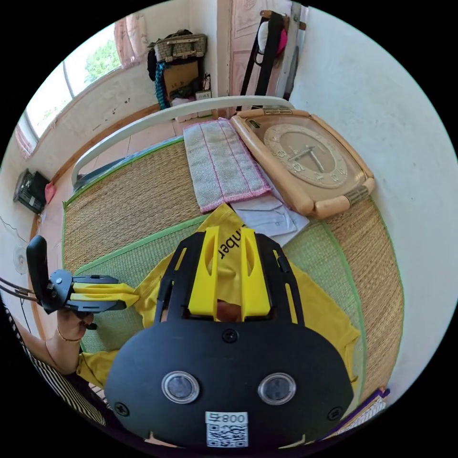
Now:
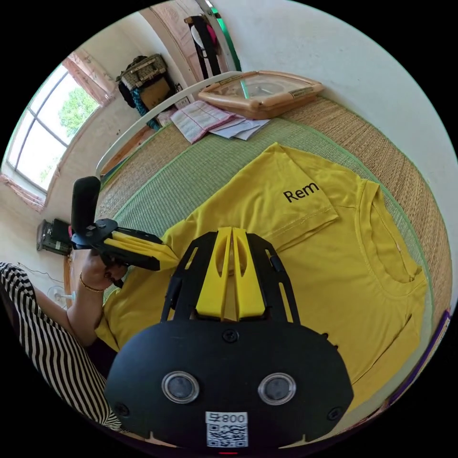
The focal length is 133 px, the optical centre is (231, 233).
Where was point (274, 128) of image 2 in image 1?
[308, 239]
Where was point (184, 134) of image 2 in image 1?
[195, 183]
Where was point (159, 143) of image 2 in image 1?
[157, 171]
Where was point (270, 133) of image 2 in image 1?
[302, 248]
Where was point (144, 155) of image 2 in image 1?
[132, 181]
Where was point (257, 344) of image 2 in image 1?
on the gripper
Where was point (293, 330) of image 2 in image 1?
on the gripper
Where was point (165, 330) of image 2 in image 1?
on the gripper
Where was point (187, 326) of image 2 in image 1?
on the gripper
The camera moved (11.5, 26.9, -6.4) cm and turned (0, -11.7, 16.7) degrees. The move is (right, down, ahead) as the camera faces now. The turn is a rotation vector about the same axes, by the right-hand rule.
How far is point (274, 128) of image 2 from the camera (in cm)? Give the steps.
In image 1: (308, 239)
Lens distortion: too large to triangulate
Estimated depth ≈ 31.8 cm
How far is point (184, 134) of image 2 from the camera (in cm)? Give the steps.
In image 1: (195, 183)
Lens distortion: too large to triangulate
Estimated depth ≈ 40.8 cm
